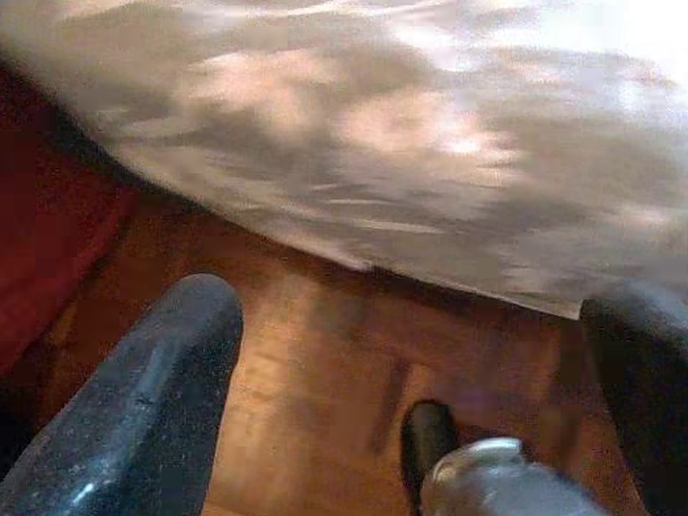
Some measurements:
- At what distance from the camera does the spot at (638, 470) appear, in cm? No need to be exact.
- 8 cm
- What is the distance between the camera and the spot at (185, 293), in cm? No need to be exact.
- 9 cm
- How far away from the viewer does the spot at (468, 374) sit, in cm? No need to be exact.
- 65 cm
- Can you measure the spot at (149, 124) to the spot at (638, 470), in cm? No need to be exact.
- 38 cm
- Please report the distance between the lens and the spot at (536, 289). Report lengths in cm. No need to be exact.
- 41 cm
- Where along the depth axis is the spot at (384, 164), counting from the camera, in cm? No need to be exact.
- 32 cm
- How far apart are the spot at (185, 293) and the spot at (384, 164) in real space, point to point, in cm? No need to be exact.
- 24 cm
